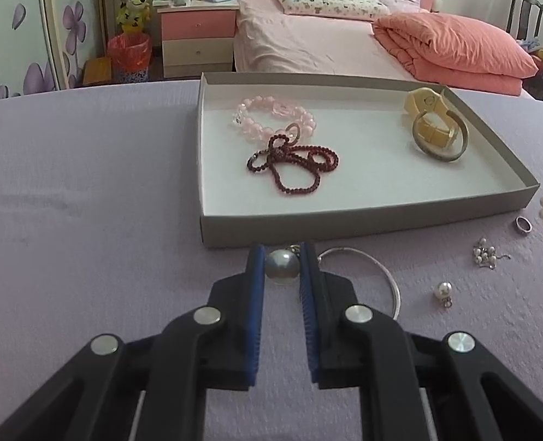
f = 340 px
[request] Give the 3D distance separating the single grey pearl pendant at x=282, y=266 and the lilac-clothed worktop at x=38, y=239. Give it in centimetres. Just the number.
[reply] 20.5
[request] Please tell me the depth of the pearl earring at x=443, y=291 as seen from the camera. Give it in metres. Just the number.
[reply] 0.214
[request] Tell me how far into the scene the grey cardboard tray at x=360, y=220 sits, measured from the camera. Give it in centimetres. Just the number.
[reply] 23.2
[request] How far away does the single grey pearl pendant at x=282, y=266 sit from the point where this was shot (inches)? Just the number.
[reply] 5.0
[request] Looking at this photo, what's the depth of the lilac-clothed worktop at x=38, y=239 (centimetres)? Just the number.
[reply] 21.6
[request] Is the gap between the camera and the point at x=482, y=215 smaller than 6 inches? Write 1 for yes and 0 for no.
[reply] 0
